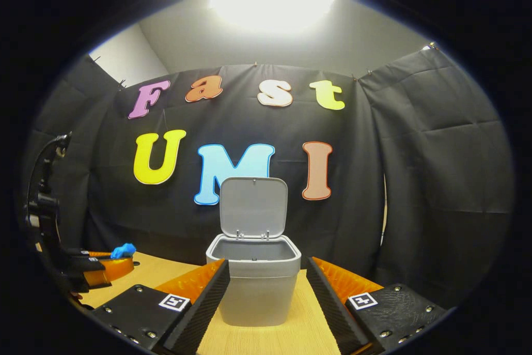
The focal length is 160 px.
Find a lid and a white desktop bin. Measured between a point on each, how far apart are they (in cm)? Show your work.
Lid: at (253, 195), depth: about 46.0 cm
White desktop bin: at (260, 252), depth: about 47.5 cm
Difference across the image: about 20.1 cm
Depth difference = 47.5 - 46.0 = 1.5 cm
Distance = sqrt(difference across the image^2 + depth difference^2) = sqrt(20.1^2 + 1.5^2) = 20.2 cm
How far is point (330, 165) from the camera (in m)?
0.746
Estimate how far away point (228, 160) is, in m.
0.685
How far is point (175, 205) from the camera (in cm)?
67.4
